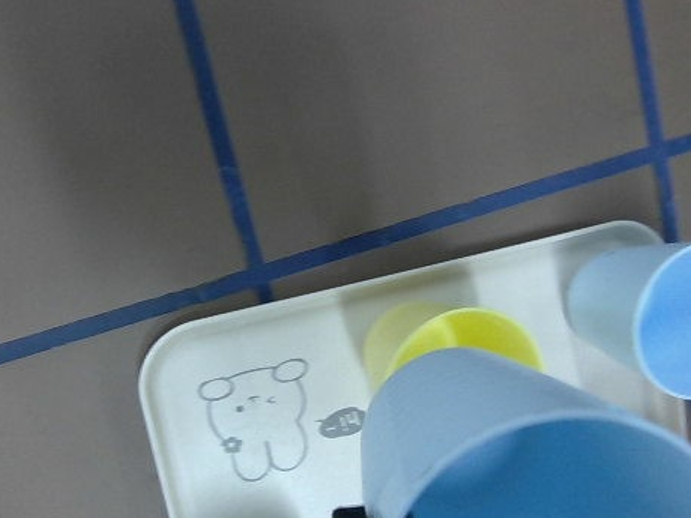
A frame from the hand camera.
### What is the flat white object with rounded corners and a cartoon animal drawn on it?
A tray

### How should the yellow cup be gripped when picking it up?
Hold it gently by its sides so that it doesn't get squashed or tipped over.

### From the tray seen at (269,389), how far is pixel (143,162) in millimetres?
The Euclidean distance from the tray seen at (269,389) to pixel (143,162) measures 135 millimeters.

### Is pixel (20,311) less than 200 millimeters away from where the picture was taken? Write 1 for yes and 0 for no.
0

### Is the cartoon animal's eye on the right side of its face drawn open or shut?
Shut, in a wink

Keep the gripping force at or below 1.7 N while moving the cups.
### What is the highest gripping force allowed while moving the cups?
1.7 N

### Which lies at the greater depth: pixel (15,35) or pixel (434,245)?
Of the two, pixel (15,35) and pixel (434,245), the farther is pixel (434,245).

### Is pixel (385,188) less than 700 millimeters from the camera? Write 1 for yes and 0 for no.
1

